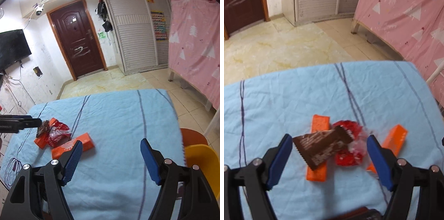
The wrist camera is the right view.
> How far is the blue-clothed table at pixel [266, 103] from me, looking through this camera? Answer in mm. No need to be exact.
197
> From this vantage point, how far off is the crumpled red wrapper at pixel [350, 158]? Answer in mm. No need to be exact.
157
> Does the spot at pixel [332, 93] appear closer to the camera than the brown serrated wrapper at pixel [321, 146] in this picture? Reply YES or NO.
NO.
> am i right that the spot at pixel [413, 96] is further from camera than the spot at pixel [253, 157]
Reply YES or NO.
YES.
> Depth estimate for the orange box at pixel [317, 174], please. Answer in mm. No need to be exact.
142
